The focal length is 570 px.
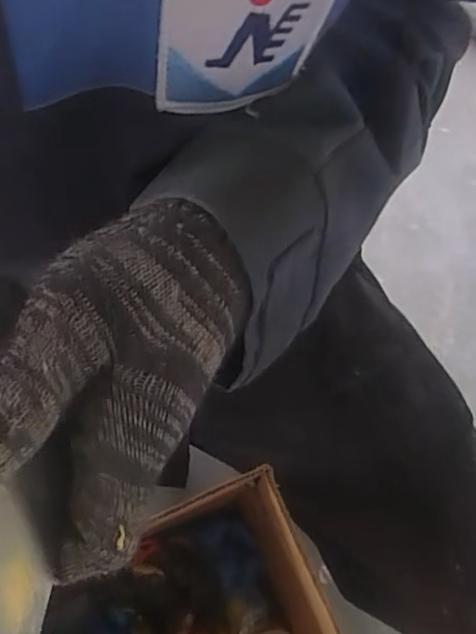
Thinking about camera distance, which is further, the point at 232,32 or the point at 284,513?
the point at 284,513

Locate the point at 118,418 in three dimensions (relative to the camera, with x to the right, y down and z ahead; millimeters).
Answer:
(-36, 31, 168)

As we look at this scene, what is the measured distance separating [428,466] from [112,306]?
12.36 inches

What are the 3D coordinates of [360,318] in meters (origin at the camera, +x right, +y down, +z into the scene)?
(0.090, 0.002, 0.427)

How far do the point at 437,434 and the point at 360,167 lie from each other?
245 mm

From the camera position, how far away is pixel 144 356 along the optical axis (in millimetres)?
171

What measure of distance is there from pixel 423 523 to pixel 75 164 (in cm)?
33.1

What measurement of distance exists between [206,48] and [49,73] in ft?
0.187

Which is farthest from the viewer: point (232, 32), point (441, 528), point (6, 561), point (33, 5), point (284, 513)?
point (441, 528)

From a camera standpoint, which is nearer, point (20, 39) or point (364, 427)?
point (20, 39)

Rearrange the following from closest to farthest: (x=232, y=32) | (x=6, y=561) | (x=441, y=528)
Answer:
(x=6, y=561)
(x=232, y=32)
(x=441, y=528)

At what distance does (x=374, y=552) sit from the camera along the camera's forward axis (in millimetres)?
404

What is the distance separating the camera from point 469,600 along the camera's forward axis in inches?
15.88

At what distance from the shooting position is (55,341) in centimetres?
16.5

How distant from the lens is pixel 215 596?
1.827ft

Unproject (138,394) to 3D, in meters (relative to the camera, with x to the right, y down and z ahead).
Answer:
(-0.030, 0.023, 0.168)

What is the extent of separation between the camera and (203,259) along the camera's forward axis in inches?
7.26

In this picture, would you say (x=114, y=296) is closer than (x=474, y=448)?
Yes

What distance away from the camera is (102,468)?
170 millimetres

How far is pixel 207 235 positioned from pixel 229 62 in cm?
7.9

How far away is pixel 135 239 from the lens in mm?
183

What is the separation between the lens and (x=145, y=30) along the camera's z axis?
0.218m

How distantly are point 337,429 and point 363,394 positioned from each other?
0.101 feet
